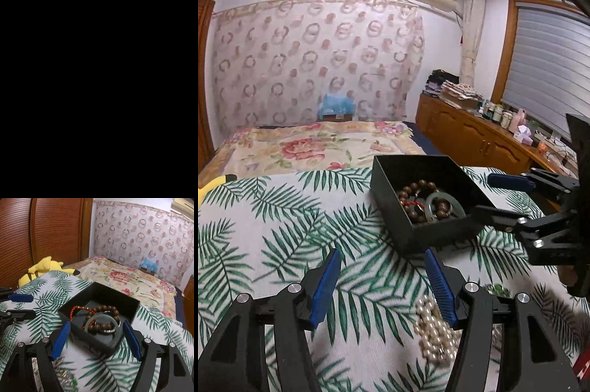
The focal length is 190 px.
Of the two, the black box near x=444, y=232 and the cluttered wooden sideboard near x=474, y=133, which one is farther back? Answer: The cluttered wooden sideboard.
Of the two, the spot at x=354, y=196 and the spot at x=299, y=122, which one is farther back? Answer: The spot at x=299, y=122.
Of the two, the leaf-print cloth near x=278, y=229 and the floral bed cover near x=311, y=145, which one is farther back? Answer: The floral bed cover.
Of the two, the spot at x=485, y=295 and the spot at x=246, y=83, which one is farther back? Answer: The spot at x=246, y=83.
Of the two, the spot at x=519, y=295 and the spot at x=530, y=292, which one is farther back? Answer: The spot at x=530, y=292.
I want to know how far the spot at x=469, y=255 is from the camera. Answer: ~221 mm.
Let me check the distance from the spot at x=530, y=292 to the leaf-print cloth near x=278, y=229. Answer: ~350 mm.
